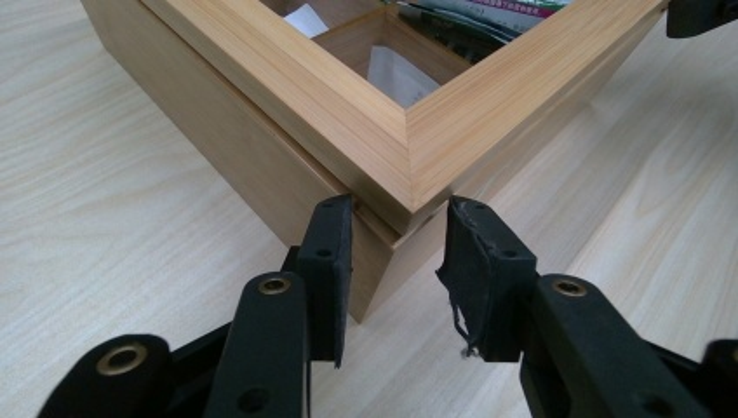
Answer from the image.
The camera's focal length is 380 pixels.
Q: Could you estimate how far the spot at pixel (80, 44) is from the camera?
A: Approximately 22.9 cm
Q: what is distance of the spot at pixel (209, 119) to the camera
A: Approximately 15.3 cm
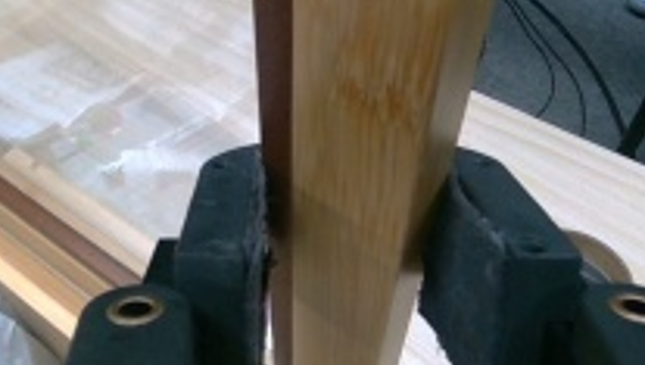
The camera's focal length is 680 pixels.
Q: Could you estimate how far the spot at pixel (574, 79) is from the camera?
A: Approximately 137.7 cm
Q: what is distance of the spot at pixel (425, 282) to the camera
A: Approximately 9.9 cm
